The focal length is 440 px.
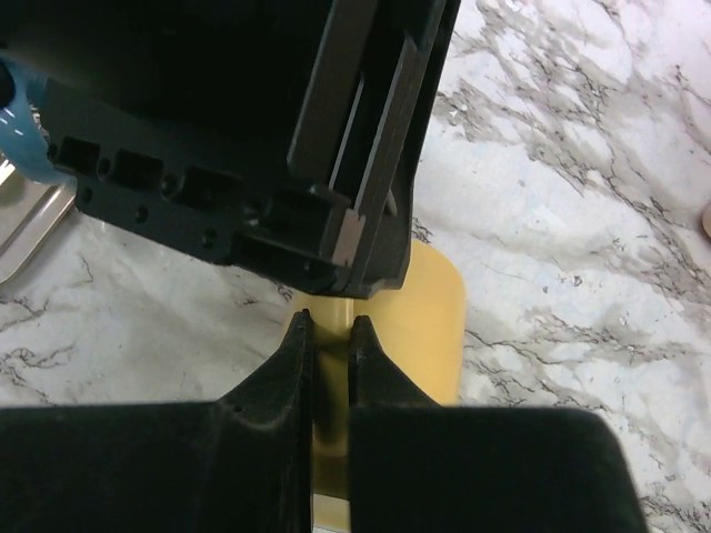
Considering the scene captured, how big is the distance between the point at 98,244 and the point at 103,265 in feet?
0.040

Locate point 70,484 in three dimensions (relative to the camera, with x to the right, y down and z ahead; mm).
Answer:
(-21, 16, 31)

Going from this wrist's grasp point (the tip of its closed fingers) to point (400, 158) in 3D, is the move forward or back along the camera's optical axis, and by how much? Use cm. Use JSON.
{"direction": "back", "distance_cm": 2.3}

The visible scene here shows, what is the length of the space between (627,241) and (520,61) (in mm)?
149

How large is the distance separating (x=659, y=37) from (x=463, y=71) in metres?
0.179

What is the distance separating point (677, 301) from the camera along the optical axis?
301 millimetres

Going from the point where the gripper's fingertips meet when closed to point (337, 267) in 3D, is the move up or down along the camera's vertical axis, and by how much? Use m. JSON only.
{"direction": "up", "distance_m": 0.020}

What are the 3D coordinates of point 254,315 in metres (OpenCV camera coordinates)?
(-0.058, 0.026, 0.244)

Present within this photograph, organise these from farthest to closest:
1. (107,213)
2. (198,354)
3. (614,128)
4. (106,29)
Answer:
(614,128) > (198,354) > (107,213) > (106,29)

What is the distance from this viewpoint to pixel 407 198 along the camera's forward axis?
0.139m

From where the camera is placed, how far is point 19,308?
0.726 feet

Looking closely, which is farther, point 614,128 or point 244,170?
point 614,128

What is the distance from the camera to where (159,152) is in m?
0.077

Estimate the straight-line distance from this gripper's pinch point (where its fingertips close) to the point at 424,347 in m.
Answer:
0.034

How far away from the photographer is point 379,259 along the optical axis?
129 millimetres

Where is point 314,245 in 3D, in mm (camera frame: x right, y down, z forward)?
(-7, -4, 69)

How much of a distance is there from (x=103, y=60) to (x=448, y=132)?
0.254 metres

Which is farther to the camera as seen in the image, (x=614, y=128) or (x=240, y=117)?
(x=614, y=128)

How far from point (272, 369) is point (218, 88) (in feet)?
0.191

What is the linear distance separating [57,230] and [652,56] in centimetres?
43.4

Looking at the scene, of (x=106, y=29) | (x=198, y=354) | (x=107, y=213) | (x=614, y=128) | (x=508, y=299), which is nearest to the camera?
(x=106, y=29)

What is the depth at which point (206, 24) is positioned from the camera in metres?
0.062

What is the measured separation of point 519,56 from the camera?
0.313 metres

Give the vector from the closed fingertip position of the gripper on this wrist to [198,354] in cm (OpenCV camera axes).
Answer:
(-8.1, 2.6, 8.5)

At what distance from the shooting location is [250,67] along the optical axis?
6.8cm

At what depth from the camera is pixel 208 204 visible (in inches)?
3.00

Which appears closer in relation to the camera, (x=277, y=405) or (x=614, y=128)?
(x=277, y=405)
